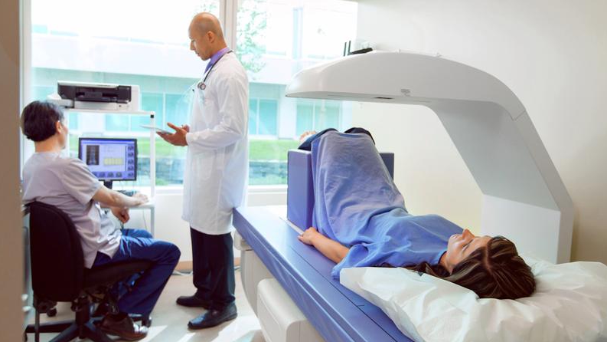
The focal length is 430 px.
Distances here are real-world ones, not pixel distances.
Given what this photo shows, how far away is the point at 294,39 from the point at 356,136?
2138 millimetres

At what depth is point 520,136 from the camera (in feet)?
4.69

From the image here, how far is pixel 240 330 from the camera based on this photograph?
2457 mm

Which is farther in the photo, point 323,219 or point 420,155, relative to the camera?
point 420,155

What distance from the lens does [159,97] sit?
3510 mm

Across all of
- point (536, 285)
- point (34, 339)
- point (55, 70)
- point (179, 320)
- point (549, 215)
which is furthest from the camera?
point (55, 70)

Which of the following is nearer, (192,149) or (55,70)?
(192,149)

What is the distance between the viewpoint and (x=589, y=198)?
1783 mm

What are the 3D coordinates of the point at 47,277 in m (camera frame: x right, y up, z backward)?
(-1.13, -0.47, -1.92)

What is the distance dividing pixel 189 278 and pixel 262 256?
165 centimetres

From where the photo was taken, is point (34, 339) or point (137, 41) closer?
point (34, 339)

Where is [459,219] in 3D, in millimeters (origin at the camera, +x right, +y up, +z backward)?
(928, -289, -2569)

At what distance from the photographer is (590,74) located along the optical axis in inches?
70.0

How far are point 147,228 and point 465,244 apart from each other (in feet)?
8.73

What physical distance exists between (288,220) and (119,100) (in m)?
1.59

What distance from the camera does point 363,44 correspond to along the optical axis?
3.51m

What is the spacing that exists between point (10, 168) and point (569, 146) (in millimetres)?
2100

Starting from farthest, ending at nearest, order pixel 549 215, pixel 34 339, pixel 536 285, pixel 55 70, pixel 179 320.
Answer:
pixel 55 70 → pixel 179 320 → pixel 34 339 → pixel 549 215 → pixel 536 285

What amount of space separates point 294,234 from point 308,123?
2.29 meters

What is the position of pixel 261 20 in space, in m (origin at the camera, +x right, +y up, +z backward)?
(-0.36, 1.29, -3.72)

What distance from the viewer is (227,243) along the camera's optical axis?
2546 millimetres

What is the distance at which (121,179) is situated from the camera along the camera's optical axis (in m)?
2.96

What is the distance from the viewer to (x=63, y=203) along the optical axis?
76.3 inches
